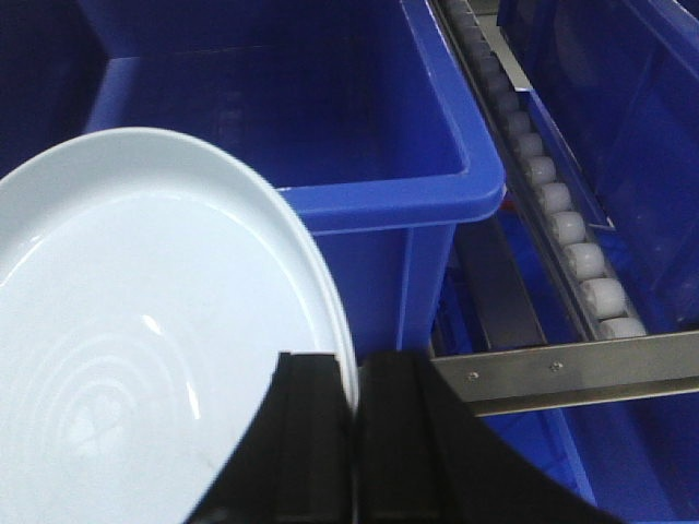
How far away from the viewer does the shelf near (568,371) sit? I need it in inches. The shelf near (568,371) sits about 14.8 in away.
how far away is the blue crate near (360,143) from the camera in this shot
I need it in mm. Roughly 534 mm.
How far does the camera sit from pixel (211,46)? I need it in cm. Around 64.0 cm.
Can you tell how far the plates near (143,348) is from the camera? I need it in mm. It's roughly 155 mm from the lens.
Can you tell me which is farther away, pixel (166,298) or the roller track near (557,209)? The roller track near (557,209), by depth.
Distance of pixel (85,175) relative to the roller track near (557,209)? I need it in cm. Straight line: 40.0 cm.
